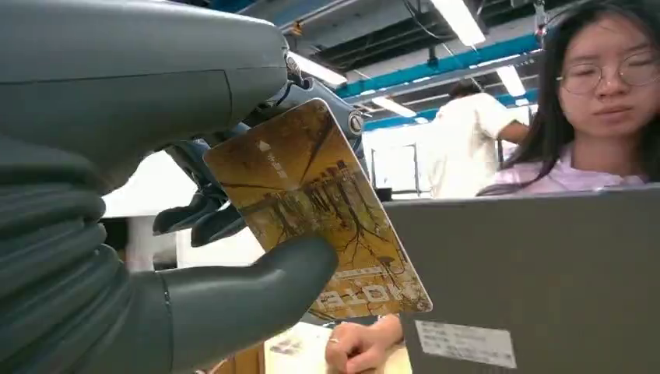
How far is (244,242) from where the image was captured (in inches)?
25.90

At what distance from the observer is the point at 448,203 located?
0.208 metres

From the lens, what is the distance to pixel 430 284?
23.0cm
